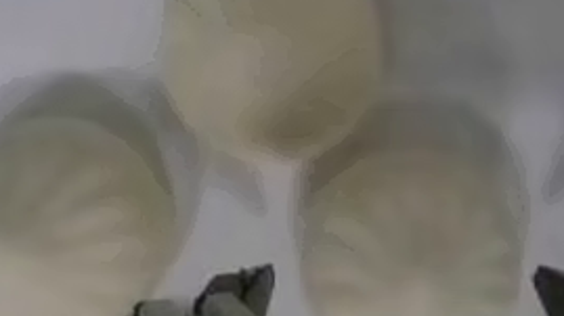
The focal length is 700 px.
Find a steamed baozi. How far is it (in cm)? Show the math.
Position in the image: (409, 218)
Endpoints: (302, 246), (521, 246)
Size in the image = 521 - 302 = 219 px
Actual size: about 8.0 cm
Distance from the camera = focal length * actual size / size in the image = 700 * 8.0 / 219 = 25.6 cm
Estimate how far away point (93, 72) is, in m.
0.253
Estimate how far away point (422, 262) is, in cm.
24.8
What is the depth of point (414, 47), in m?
0.263
